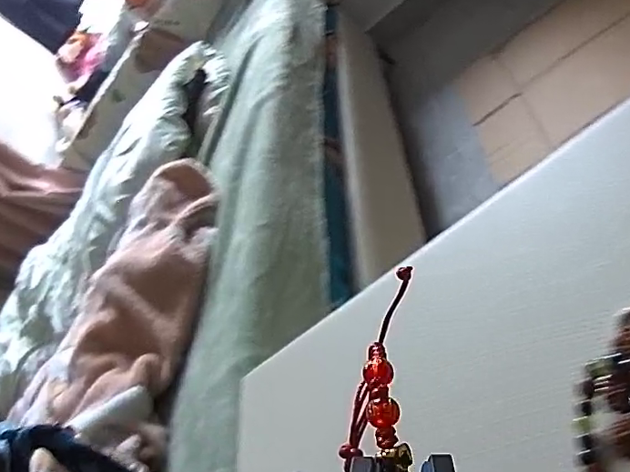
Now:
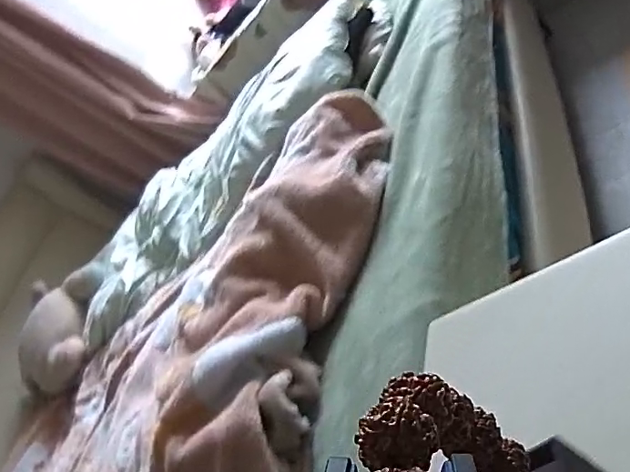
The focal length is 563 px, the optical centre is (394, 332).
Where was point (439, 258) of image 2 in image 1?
[254, 316]
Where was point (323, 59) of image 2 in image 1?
[161, 128]
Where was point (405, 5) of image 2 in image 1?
[239, 62]
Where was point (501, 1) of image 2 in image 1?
[336, 42]
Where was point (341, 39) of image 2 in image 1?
[178, 105]
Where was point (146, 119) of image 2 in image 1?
[17, 195]
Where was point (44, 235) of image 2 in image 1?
out of view
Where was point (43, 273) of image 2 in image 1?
out of view
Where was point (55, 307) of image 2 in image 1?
out of view
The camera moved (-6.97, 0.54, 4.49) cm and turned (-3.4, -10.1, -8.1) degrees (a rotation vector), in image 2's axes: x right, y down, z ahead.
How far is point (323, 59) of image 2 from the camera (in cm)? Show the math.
Same point in image 1: (161, 128)
Lens distortion: too large to triangulate
Estimated depth: about 80.9 cm
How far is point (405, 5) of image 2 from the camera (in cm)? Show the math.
Same point in image 1: (239, 62)
Lens distortion: too large to triangulate
Estimated depth: about 94.1 cm
